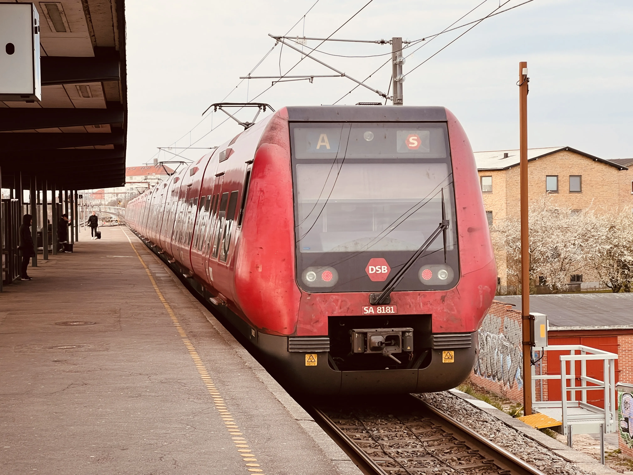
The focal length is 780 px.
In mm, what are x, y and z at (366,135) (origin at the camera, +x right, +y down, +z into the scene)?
(519, -1067, 8117)

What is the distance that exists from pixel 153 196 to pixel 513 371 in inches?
678

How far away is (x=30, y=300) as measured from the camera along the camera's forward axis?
14.9m

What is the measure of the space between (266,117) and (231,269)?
1.72 meters

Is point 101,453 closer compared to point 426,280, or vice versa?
point 101,453

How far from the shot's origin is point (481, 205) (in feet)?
26.6

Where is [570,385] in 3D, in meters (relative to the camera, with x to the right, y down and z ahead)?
(6.79, 3.94, 20.69)

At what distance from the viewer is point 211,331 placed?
35.3 feet

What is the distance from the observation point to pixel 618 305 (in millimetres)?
28938

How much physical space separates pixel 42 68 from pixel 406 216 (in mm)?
6886

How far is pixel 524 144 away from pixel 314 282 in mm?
7245

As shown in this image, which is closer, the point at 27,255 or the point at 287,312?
the point at 287,312

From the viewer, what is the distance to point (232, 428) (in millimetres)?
5762

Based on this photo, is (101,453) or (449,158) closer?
(101,453)

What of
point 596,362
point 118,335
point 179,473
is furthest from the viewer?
point 596,362

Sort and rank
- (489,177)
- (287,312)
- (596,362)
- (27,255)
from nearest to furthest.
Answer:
(287,312)
(27,255)
(596,362)
(489,177)

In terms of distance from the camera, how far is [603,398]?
2378 cm

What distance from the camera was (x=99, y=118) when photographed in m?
15.8

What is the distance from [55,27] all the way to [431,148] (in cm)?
542

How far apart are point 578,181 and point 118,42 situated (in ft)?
155

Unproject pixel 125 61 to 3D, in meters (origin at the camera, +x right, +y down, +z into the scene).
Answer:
(-3.01, -2.77, 12.23)

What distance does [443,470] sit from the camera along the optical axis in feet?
21.2

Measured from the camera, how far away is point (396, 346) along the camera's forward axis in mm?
7512
